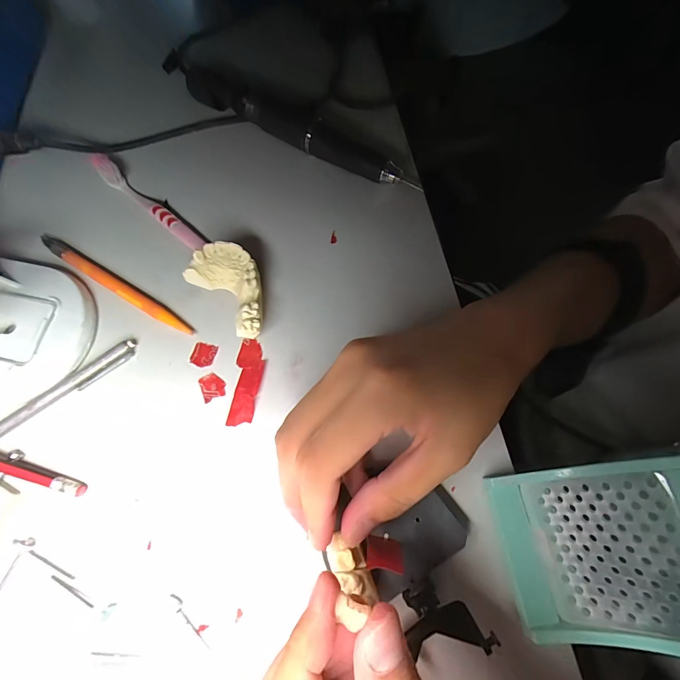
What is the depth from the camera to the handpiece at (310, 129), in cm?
28.6
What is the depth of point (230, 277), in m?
0.223
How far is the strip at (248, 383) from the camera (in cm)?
23.2
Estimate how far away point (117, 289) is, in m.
0.250
